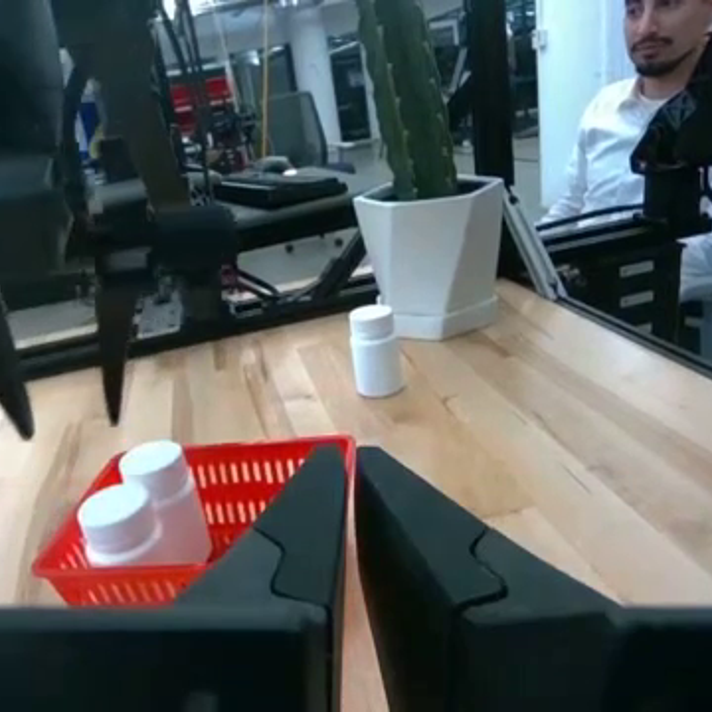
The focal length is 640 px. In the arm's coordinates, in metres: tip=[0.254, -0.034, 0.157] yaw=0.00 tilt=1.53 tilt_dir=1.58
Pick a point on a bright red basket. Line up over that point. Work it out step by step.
Bright red basket: at (242, 471)
Going straight down, the gripper lands: below the picture
Error right in the picture ~ -0.063 m
Error up in the picture ~ 0.238 m
Picture right, in the arm's axes = (cos(yaw), sin(yaw)) = (cos(0.00), sin(0.00)) = (1.000, 0.000)
Picture up, in the arm's axes = (-sin(yaw), cos(yaw)) = (0.000, 1.000)
Move = error right * picture right + error up * picture up = -0.063 * (1.000, 0.000) + 0.238 * (0.000, 1.000) = (-0.063, 0.238) m
New position = tip + move = (0.254, -0.034) + (-0.063, 0.238) = (0.191, 0.204) m
Distance to move = sqrt((-0.063)**2 + 0.238**2) = 0.246 m
Lined up before moving (within 0.02 m)? 0.246 >= 0.02, so no
